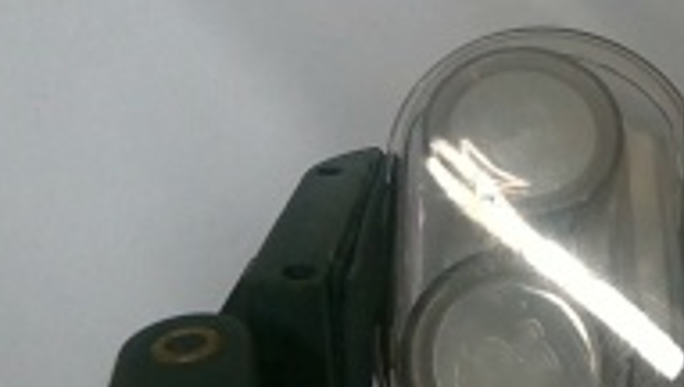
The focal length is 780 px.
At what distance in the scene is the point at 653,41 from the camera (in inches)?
5.28

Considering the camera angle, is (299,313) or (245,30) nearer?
(299,313)

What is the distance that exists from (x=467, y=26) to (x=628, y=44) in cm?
3.0

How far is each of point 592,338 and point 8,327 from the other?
3.85 inches

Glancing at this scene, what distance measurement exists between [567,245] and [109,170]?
3.44 inches

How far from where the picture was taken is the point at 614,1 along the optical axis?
0.137m

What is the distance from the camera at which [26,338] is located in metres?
0.134

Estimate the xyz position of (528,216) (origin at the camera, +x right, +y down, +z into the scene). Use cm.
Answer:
(2.0, 0.3, 8.2)

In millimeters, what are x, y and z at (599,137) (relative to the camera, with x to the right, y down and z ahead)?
(29, -6, 84)

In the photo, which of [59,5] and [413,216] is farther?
[59,5]

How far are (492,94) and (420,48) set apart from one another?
0.053 metres

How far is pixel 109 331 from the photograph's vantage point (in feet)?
0.434

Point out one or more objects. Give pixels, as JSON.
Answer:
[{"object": "small clear plastic case", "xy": [546, 302]}]

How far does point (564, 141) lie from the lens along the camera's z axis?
85 mm

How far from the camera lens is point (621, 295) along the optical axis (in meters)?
0.076

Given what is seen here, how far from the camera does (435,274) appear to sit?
8.1 cm

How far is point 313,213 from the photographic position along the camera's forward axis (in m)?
0.087

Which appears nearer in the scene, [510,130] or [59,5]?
[510,130]
